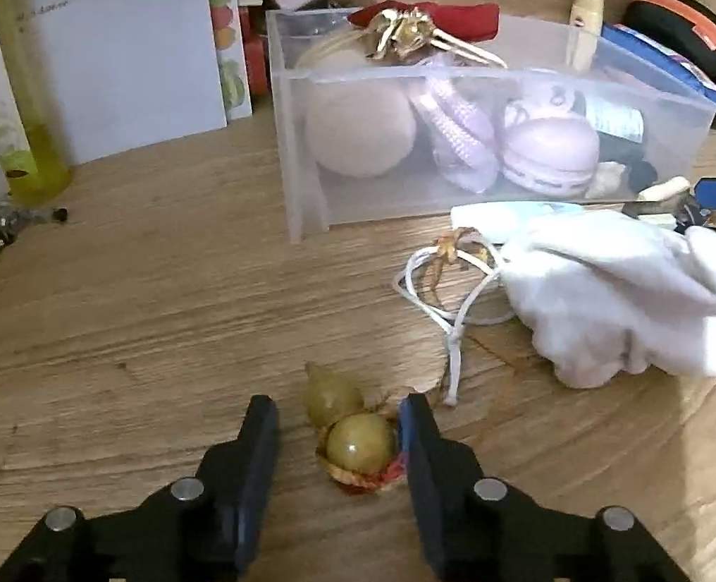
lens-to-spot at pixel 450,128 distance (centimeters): 16.9
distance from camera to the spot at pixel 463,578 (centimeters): 6.5
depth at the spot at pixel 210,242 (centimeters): 19.4
